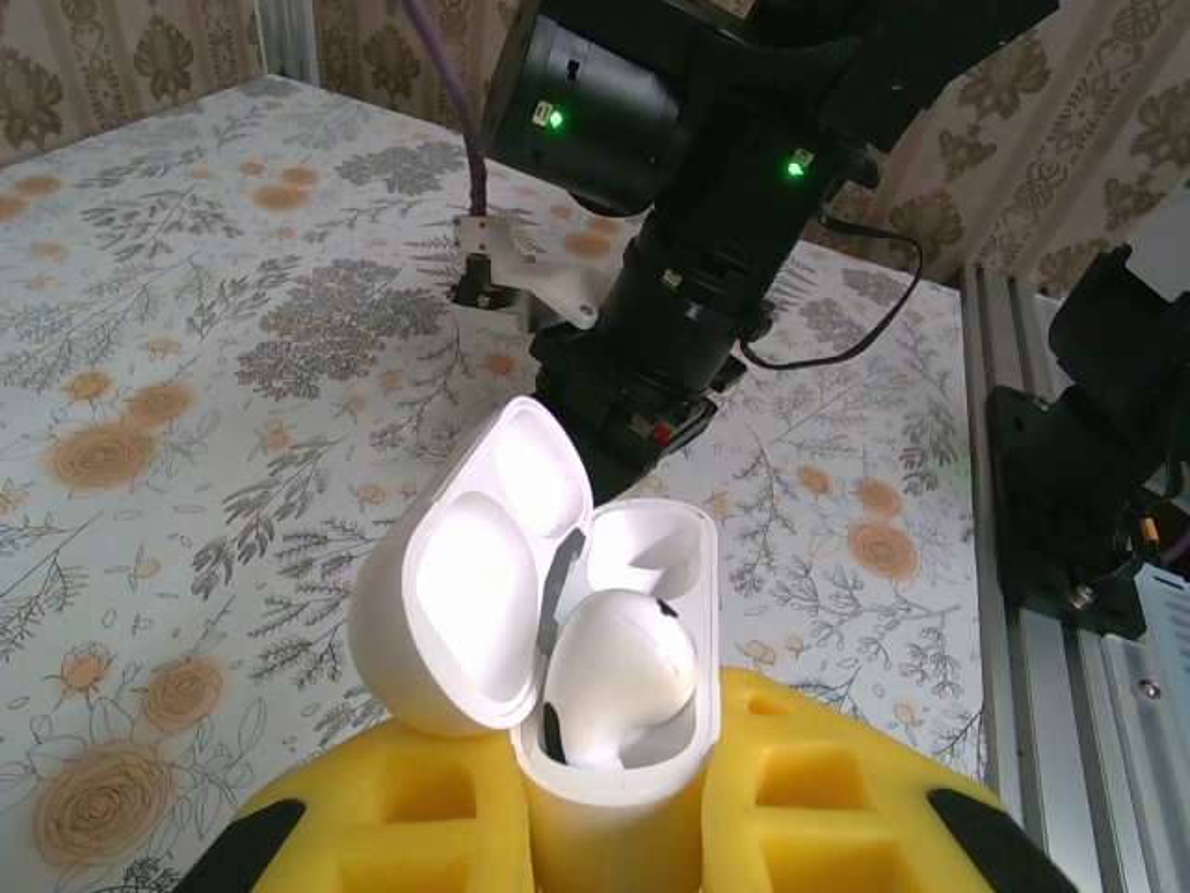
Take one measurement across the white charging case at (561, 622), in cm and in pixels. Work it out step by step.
Actual span: about 3.8 cm
Edge pixels: (402, 517), (718, 726)
Span in the image = sqrt((718 - 402)^2 + (726 - 517)^2) = 379 px
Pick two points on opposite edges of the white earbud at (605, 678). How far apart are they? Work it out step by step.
Actual span: about 1.4 cm
Edge pixels: (550, 660), (683, 705)
Span in the image = sqrt((683 - 550)^2 + (705 - 660)^2) = 140 px
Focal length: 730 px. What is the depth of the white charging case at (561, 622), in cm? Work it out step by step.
Distance from the camera = focal length * actual span / span in the image = 730 * 3.8 / 379 = 7.3 cm
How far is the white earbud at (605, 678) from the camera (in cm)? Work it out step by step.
Distance from the camera = focal length * actual span / span in the image = 730 * 1.4 / 140 = 7.3 cm
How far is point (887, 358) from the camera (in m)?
0.54
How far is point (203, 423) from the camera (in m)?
0.38
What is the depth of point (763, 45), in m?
0.22
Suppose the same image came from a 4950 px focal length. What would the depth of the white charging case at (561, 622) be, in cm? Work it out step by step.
Distance from the camera = focal length * actual span / span in the image = 4950 * 3.8 / 379 = 49.6 cm
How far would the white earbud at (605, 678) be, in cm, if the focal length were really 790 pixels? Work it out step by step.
Distance from the camera = focal length * actual span / span in the image = 790 * 1.4 / 140 = 7.9 cm
